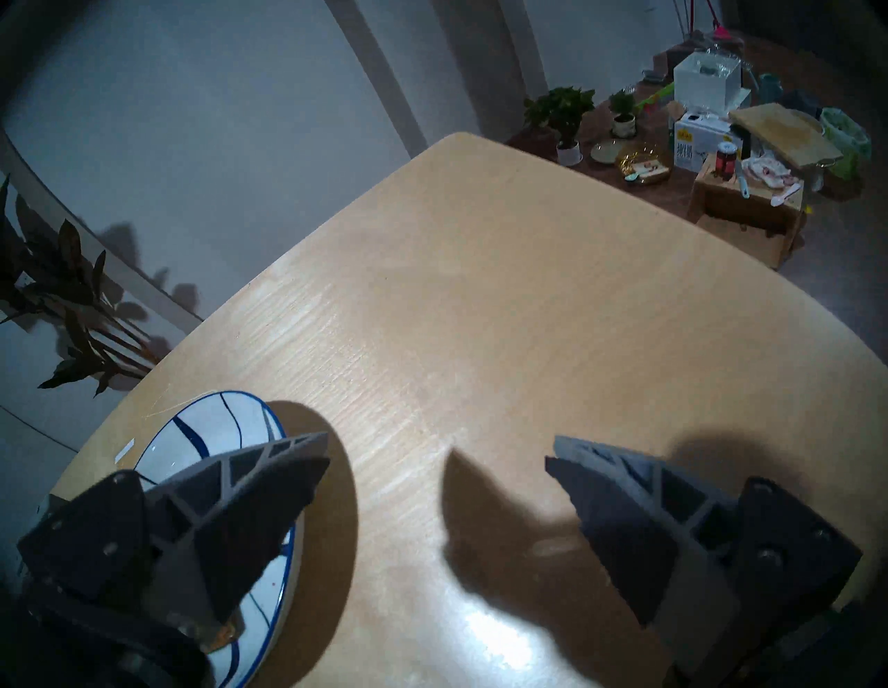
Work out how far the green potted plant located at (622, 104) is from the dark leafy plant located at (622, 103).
5 mm
